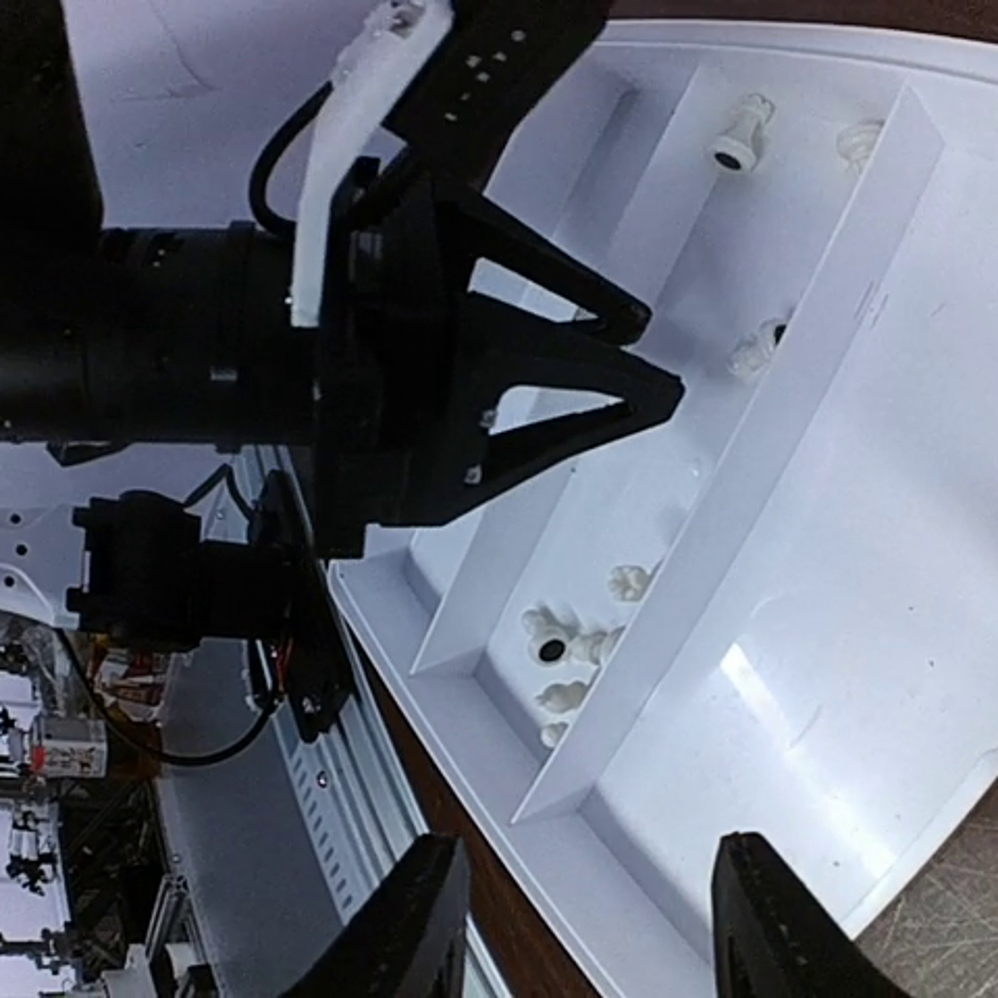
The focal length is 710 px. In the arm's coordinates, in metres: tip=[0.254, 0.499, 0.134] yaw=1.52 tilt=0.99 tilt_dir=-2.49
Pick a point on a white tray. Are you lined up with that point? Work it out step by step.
White tray: at (897, 535)
Where the gripper would land if it went straight down: (884, 772)
Gap right in the picture ≈ 0.009 m
Gap up in the picture ≈ 0.064 m
Picture right, in the arm's axes = (cos(yaw), sin(yaw)) = (cos(1.52), sin(1.52)) = (0.051, 0.999)
Picture up, in the arm's axes = (-sin(yaw), cos(yaw)) = (-0.999, 0.051)
Move = gap right × picture right + gap up × picture up = 0.009 × (0.051, 0.999) + 0.064 × (-0.999, 0.051) = (-0.063, 0.012) m
Target = tip + move = (0.254, 0.499) + (-0.063, 0.012) = (0.191, 0.511) m
Distance to move = √((-0.063)² + 0.012²) = 0.064 m
Lined up (within 0.02 m)? 0.064 ≥ 0.02, so no
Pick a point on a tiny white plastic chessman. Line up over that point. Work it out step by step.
Tiny white plastic chessman: at (560, 697)
Where the gripper would land if it went straight down: (884, 772)
Gap right in the picture ≈ -0.104 m
Gap up in the picture ≈ 0.026 m
Picture right, in the arm's axes = (cos(yaw), sin(yaw)) = (cos(1.52), sin(1.52)) = (0.051, 0.999)
Picture up, in the arm's axes = (-sin(yaw), cos(yaw)) = (-0.999, 0.051)
Move = gap right × picture right + gap up × picture up = -0.104 × (0.051, 0.999) + 0.026 × (-0.999, 0.051) = (-0.031, -0.103) m
Target = tip + move = (0.254, 0.499) + (-0.031, -0.103) = (0.223, 0.396) m
Distance to move = √((-0.031)² + (-0.103)²) = 0.108 m
Lined up before moving (within 0.02 m)? 0.108 ≥ 0.02, so no
